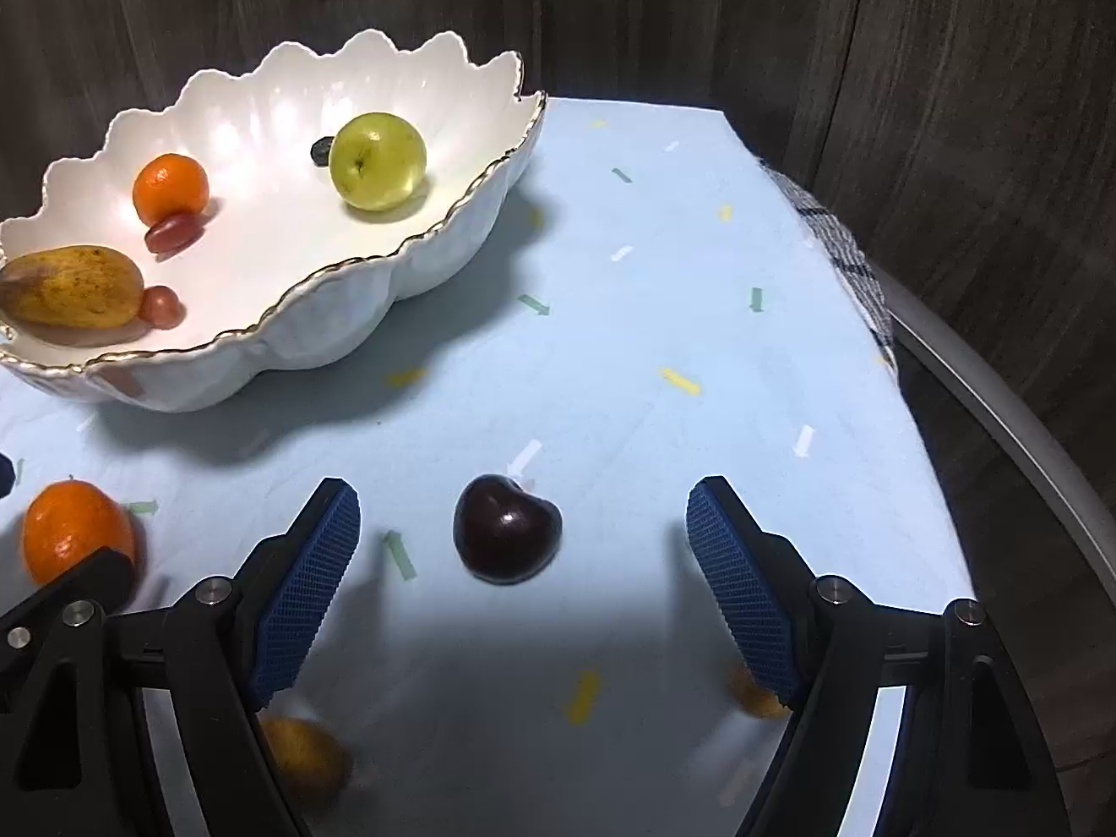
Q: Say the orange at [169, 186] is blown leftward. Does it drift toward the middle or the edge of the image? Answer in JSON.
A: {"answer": "the edge"}
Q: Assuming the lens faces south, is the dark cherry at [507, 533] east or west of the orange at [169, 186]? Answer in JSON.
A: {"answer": "west"}
